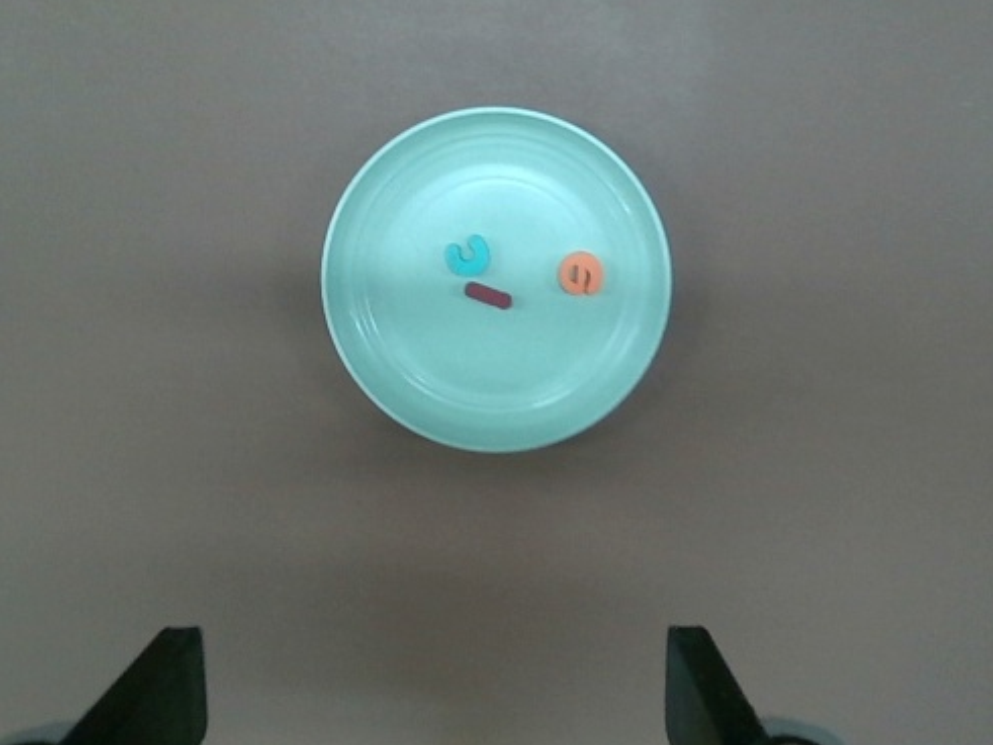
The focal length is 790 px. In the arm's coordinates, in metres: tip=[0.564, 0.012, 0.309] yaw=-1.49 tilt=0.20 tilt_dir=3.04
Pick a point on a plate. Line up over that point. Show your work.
Plate: pixel (496, 272)
Going straight down, the gripper lands at: (488, 303)
Offset right in the image ≈ 0.005 m
Offset up in the image ≈ 0.018 m
Image right, in the arm's axes = (cos(yaw), sin(yaw)) = (cos(-1.49), sin(-1.49)) = (0.081, -0.997)
Image up, in the arm's axes = (-sin(yaw), cos(yaw)) = (0.997, 0.081)
Move = offset right × image right + offset up × image up = 0.005 × (0.081, -0.997) + 0.018 × (0.997, 0.081) = (0.018, -0.004) m
Goal = tip + move = (0.564, 0.012) + (0.018, -0.004) = (0.582, 0.008) m
Distance to move = √(0.018² + (-0.004)²) = 0.018 m
Lined up before the move (within 0.02 m)? 0.018 < 0.02, so yes
